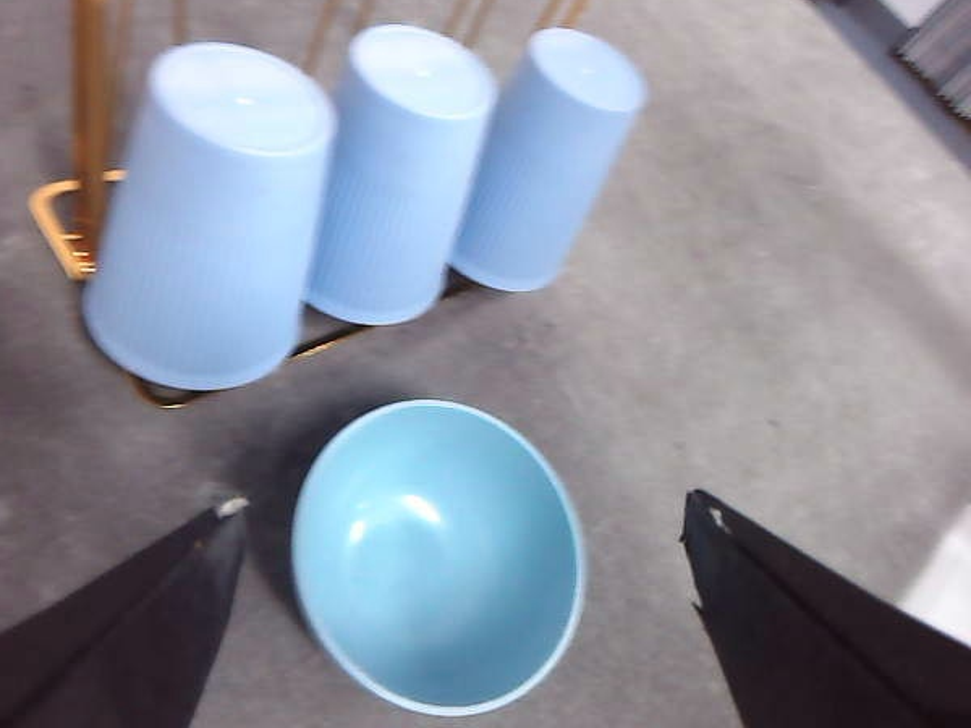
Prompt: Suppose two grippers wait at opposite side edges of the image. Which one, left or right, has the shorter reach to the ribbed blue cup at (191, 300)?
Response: left

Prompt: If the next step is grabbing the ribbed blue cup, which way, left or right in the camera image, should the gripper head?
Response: left

